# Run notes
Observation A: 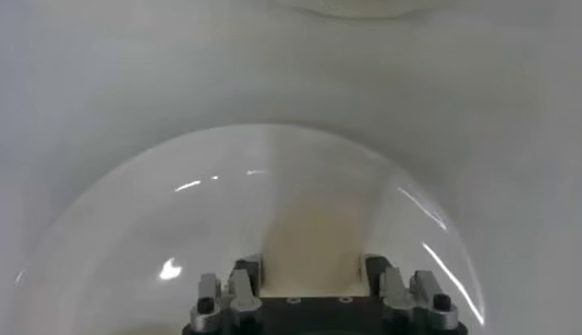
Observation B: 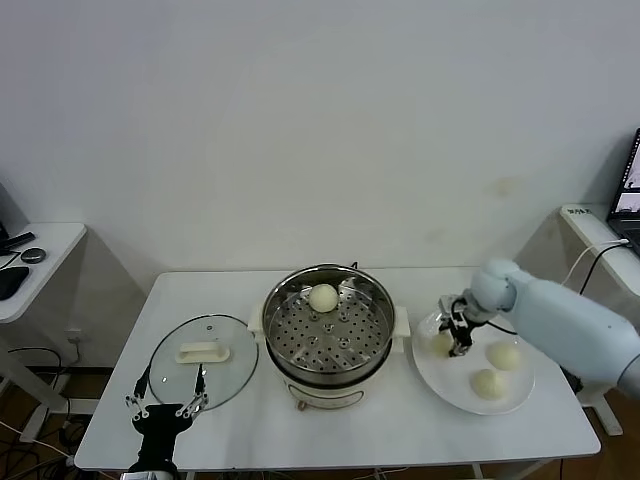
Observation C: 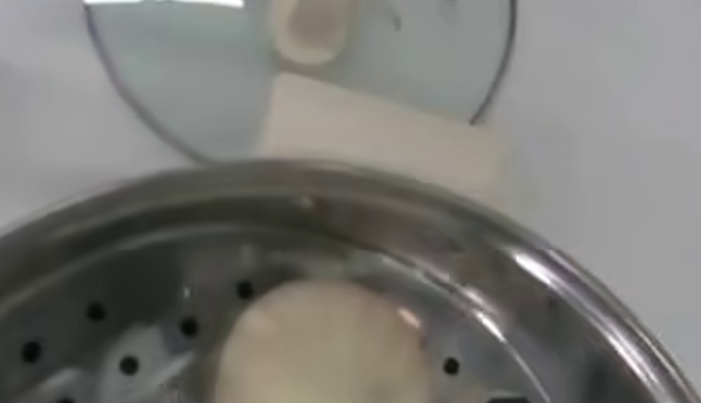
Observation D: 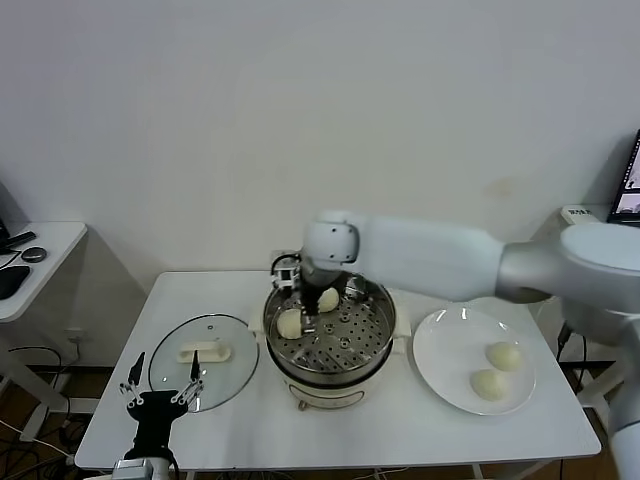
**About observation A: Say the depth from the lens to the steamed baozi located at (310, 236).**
Somewhere near 234 mm.

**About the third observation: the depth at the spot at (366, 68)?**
About 445 mm from the camera.

